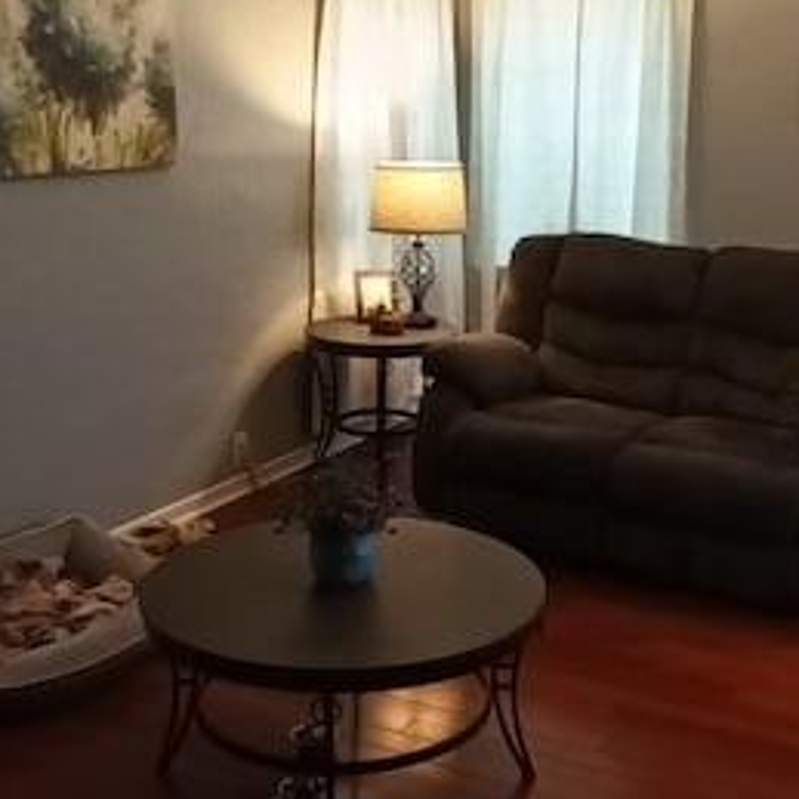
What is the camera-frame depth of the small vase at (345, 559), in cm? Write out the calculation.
Edge pixels: (310, 558), (378, 558)
Actual span parallel to the image plane: about 14.2 cm
Span in pixels = 378 - 310 = 68 px
Focal length: about 1250 px
Distance from the camera = focal length * actual span / span in pixels = 1250 * 14.2 / 68 = 261.0 cm
